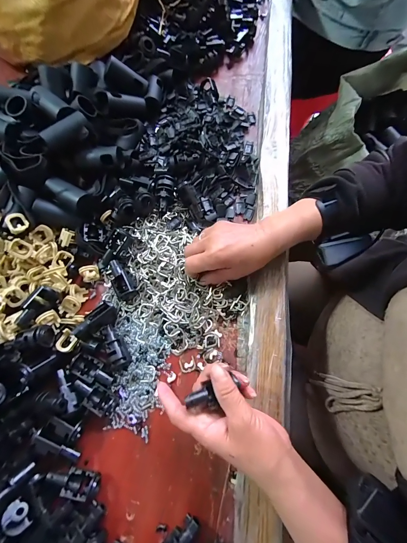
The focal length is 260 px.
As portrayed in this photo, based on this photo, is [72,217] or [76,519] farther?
[72,217]

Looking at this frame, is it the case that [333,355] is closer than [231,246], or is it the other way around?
[231,246]

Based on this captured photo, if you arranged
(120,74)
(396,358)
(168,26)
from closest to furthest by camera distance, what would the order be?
1. (396,358)
2. (120,74)
3. (168,26)

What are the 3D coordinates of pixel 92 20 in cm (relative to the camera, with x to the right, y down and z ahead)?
(-16.9, -38.1, 39.0)

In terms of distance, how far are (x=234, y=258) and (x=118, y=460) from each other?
0.256 meters

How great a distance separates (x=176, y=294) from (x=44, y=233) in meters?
0.197

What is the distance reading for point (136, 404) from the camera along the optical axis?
29.9 centimetres

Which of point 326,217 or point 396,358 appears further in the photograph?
point 326,217

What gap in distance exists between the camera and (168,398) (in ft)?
0.846

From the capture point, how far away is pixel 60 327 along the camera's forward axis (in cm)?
31.4

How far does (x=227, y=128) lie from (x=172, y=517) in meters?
0.513

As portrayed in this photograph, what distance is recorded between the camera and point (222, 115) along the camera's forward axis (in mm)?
421

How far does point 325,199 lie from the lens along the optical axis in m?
0.289

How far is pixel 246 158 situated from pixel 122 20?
0.969 feet

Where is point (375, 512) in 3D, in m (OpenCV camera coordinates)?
(0.131, 0.184, 0.196)

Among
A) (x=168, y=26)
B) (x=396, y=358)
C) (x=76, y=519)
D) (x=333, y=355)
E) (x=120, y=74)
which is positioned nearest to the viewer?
(x=396, y=358)

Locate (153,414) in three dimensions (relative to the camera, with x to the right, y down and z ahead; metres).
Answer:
(-0.058, 0.165, 0.297)

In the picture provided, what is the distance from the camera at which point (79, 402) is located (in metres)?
0.292

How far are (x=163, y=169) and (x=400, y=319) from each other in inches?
12.77

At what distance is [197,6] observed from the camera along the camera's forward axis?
1.525 feet

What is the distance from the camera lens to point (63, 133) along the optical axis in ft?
1.079

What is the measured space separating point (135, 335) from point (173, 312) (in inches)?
2.15

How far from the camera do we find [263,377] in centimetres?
29.2
